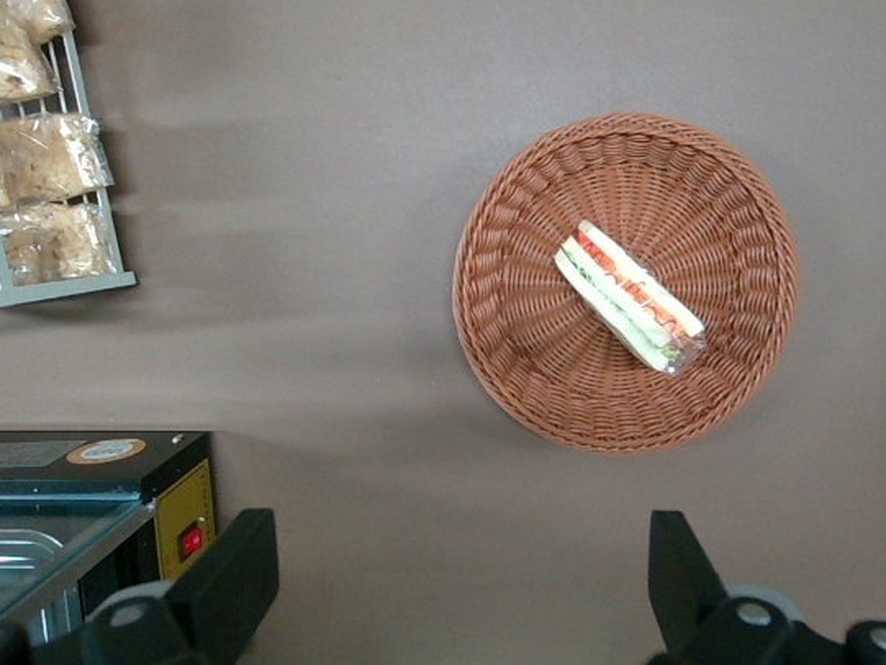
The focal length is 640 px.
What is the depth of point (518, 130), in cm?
57.4
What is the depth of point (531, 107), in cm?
57.1
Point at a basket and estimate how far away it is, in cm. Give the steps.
Location: (662, 185)
Endpoints: (548, 438), (702, 130)
Apparent size = sqrt((702 - 548)^2 + (438 - 130)^2) = 344 px
Physical size ≈ 29.3 cm
Depth = focal length * physical size / apparent size = 640 * 29.3 / 344 = 54.5 cm
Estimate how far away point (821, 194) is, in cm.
58.1
